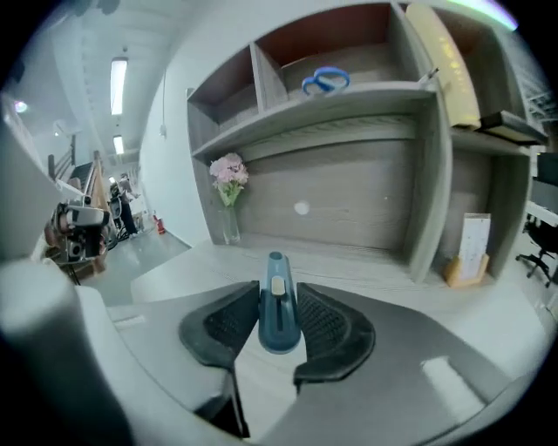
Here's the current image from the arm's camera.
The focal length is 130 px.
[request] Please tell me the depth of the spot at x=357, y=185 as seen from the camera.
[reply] 30.1 cm
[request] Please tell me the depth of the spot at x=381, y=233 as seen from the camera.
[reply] 30.2 cm
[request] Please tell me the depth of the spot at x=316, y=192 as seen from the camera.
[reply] 36.5 cm
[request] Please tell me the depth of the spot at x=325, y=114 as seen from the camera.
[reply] 22.3 cm
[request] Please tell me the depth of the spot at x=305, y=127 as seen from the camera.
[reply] 29.2 cm
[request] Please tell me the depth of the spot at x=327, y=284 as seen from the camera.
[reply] 24.1 cm
